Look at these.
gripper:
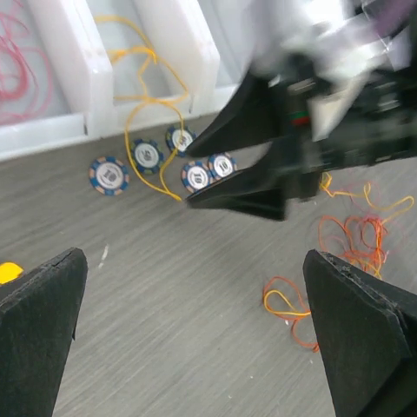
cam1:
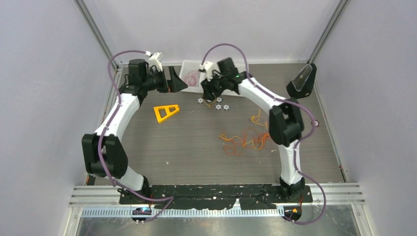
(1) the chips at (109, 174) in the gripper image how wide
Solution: The chips at (109, 174) in the gripper image is approximately 4.0 centimetres in width.
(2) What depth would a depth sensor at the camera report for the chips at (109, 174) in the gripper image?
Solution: The z-distance from the camera to the chips at (109, 174) in the gripper image is 38.3 centimetres.
